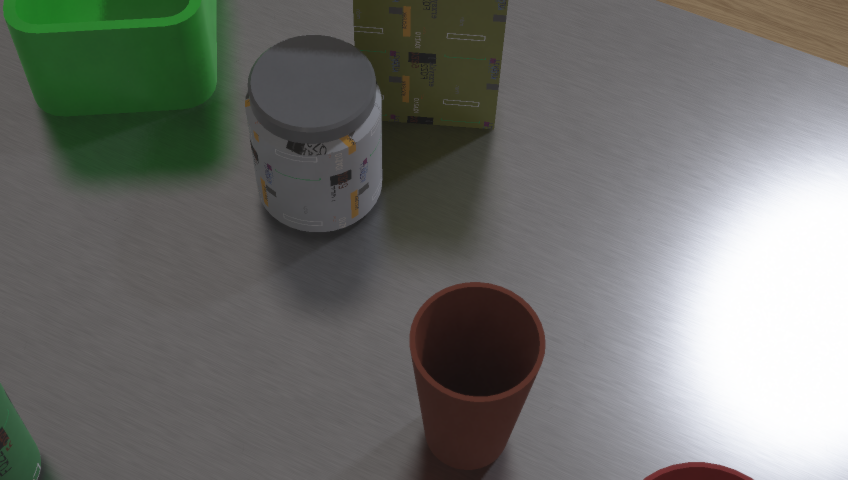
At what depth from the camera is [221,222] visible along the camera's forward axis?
82.3 cm

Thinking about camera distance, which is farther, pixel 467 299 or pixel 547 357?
pixel 547 357

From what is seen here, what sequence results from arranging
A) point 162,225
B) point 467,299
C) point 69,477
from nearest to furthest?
point 467,299 < point 69,477 < point 162,225

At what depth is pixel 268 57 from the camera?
75.9cm

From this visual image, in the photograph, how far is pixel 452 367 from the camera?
72.5 centimetres

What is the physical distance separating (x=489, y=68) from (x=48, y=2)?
33.9cm

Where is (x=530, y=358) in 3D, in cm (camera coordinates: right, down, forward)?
(5.8, 6.4, 67.1)

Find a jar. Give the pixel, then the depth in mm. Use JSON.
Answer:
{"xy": [315, 132], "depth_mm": 731}

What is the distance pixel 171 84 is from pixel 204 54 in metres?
0.031

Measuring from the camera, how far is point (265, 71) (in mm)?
753

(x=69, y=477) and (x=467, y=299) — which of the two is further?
(x=69, y=477)

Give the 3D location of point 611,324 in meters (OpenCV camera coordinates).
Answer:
(0.119, 0.054, 0.786)

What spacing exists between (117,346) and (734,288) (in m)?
0.395

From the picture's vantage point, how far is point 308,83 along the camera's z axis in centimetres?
74.9

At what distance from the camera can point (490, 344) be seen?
706 millimetres

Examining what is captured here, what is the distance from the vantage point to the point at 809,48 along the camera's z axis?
177.0 centimetres

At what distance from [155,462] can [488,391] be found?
201 millimetres

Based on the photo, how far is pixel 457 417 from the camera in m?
0.655
